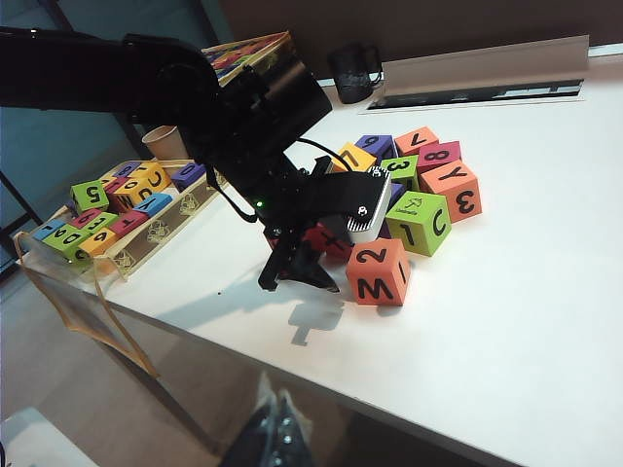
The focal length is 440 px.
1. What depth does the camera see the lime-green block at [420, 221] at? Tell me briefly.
Roughly 479 millimeters.
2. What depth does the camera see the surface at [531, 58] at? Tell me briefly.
Roughly 745 millimeters.
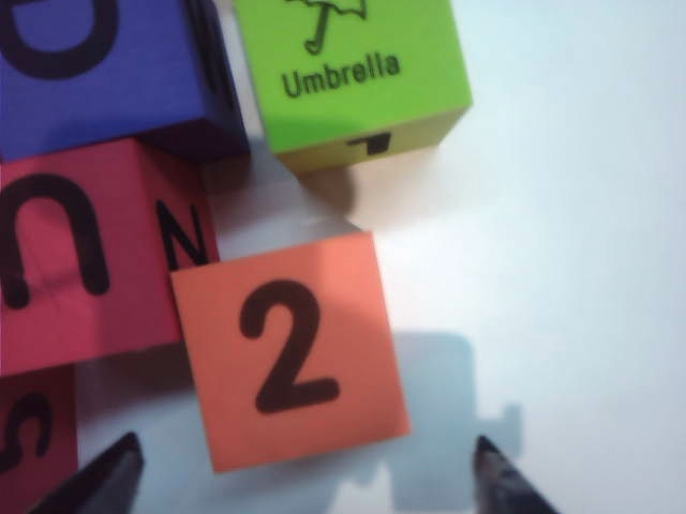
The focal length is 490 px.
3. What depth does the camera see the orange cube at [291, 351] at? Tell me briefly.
Roughly 117 millimeters.
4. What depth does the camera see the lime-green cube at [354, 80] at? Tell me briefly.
Roughly 116 millimeters.
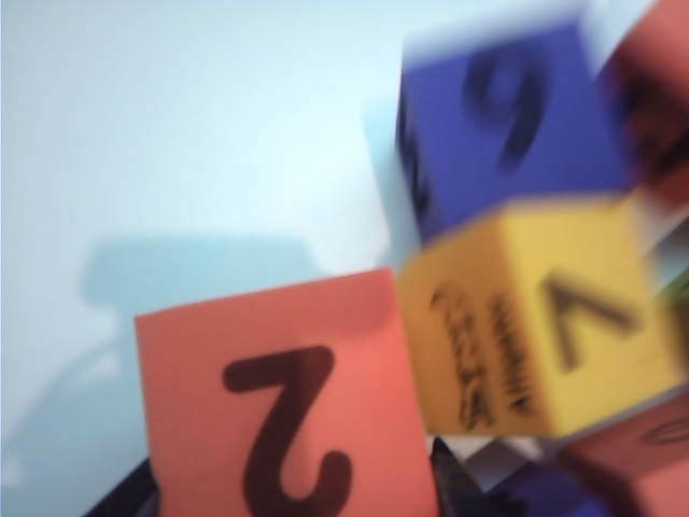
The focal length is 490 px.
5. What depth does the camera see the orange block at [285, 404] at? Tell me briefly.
Roughly 86 millimeters.
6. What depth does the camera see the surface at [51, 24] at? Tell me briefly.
Roughly 207 millimeters.
